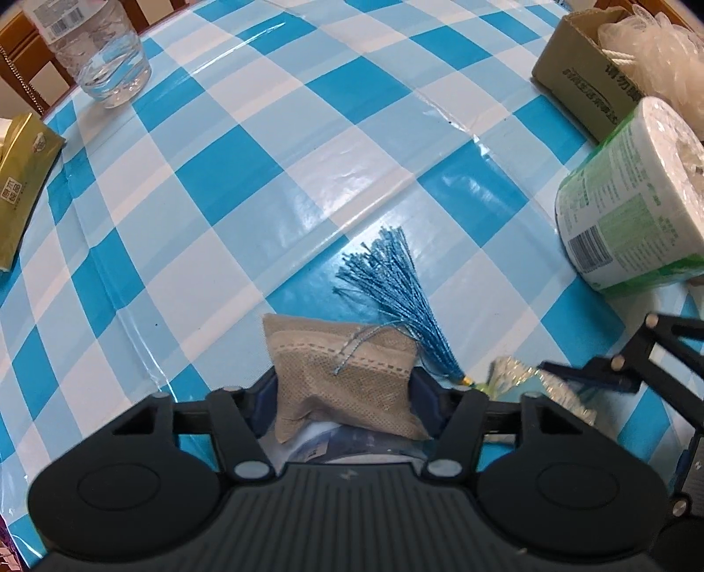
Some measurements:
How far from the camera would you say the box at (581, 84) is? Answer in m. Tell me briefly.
Approximately 0.169 metres.
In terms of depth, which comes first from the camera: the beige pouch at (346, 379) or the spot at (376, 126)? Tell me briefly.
The closer one is the beige pouch at (346, 379).
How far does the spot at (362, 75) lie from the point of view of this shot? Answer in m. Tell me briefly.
Roughly 0.205 metres from the viewpoint.
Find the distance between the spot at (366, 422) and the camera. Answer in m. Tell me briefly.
0.146 metres, roughly.
